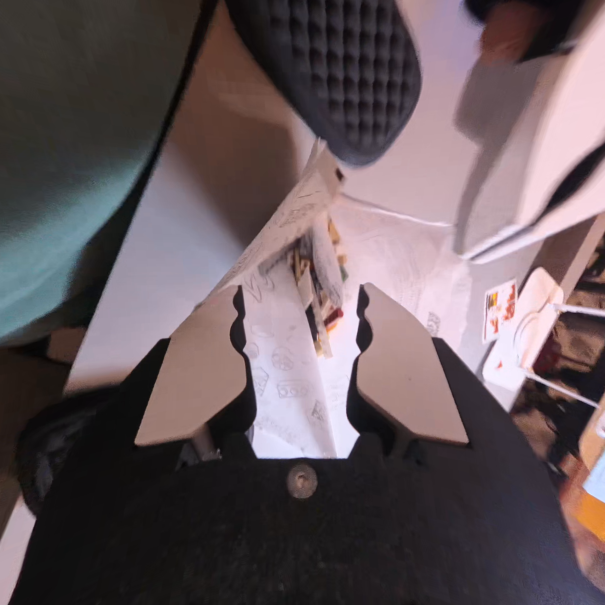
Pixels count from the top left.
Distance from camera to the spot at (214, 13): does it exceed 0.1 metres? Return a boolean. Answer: true
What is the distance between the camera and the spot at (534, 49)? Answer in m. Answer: 0.064
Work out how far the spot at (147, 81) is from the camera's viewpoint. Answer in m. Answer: 0.160
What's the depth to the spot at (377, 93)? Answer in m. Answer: 0.231
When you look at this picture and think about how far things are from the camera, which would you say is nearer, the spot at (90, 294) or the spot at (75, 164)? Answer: spot at (75, 164)
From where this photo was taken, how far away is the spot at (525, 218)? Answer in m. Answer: 0.078
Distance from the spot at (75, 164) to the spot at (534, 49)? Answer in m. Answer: 0.193
